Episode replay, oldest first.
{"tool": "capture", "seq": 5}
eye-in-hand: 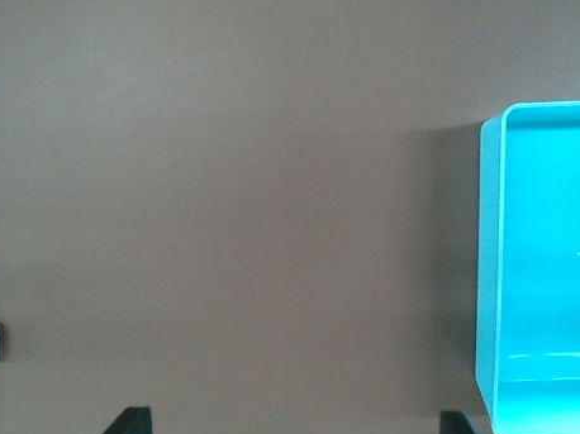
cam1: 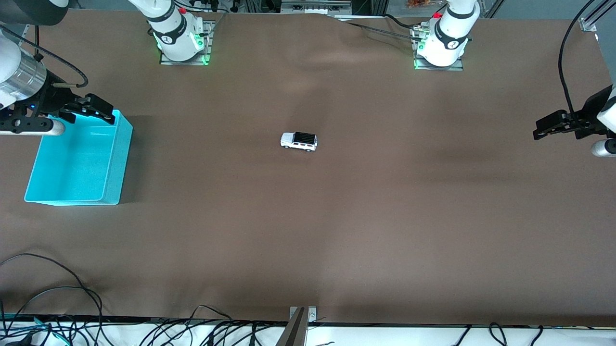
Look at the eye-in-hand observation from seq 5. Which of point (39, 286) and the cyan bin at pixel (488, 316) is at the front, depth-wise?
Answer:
cyan bin at pixel (488, 316)
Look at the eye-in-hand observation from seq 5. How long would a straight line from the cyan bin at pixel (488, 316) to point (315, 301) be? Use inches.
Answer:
7.4
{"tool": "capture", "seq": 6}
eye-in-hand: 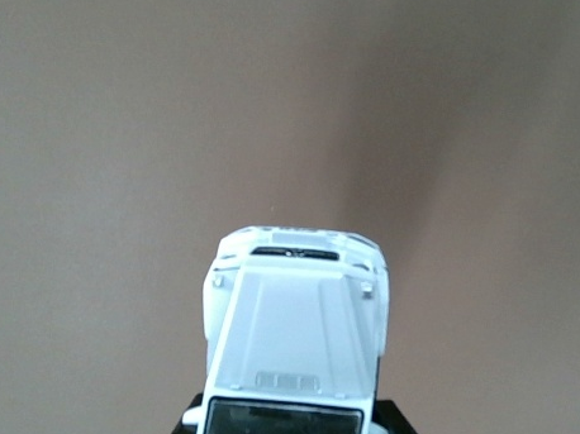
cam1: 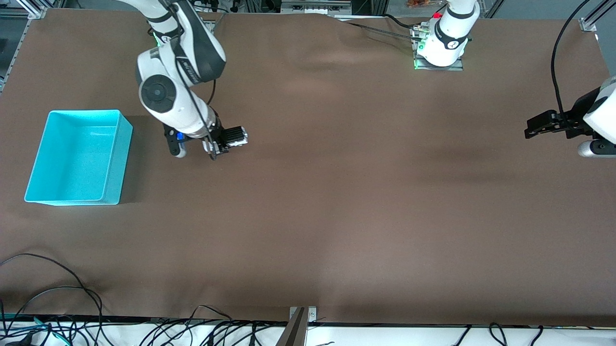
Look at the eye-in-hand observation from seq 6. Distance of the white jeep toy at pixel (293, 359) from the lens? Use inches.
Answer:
4.9
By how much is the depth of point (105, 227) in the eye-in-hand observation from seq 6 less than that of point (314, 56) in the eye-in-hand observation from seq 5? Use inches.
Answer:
7.5
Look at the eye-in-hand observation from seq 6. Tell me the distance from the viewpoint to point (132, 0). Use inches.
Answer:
11.8
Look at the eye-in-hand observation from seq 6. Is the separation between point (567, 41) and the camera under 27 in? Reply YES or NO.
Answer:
YES.
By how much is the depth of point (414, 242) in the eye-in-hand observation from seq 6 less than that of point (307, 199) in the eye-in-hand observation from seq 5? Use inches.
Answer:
7.8
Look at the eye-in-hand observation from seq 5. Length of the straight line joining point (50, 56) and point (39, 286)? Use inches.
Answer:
10.0
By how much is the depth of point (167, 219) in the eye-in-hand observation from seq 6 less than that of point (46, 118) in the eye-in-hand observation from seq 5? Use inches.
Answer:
8.9
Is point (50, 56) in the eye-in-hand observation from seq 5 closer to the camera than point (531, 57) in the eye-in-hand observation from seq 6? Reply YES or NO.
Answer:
NO.
